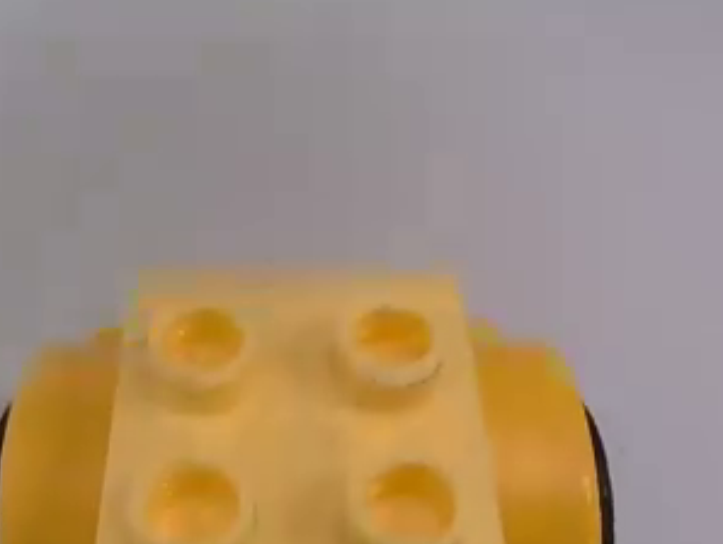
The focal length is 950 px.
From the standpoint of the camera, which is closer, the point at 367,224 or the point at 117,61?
the point at 367,224

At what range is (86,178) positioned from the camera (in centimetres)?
15.9

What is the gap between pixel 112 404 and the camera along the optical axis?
0.293 feet

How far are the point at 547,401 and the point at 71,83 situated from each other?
0.12 meters

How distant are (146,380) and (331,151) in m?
0.09

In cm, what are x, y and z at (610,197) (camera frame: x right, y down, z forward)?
(4.1, -1.2, 16.4)

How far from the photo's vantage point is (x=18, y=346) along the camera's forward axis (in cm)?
13.4

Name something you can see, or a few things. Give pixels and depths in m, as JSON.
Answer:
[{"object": "pale yellow block", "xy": [299, 406], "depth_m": 0.082}]

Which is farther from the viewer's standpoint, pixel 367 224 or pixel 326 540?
pixel 367 224

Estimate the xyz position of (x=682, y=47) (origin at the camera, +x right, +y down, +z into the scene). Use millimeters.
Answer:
(63, -44, 196)

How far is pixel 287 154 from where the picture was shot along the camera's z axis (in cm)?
16.7

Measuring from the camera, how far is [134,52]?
186mm

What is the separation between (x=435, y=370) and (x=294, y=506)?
17 millimetres

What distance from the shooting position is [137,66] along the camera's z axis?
182 mm

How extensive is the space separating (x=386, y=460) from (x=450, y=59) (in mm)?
126

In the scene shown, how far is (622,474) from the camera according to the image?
12.6 cm

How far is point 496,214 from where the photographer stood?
0.522 ft

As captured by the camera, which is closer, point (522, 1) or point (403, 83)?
point (403, 83)
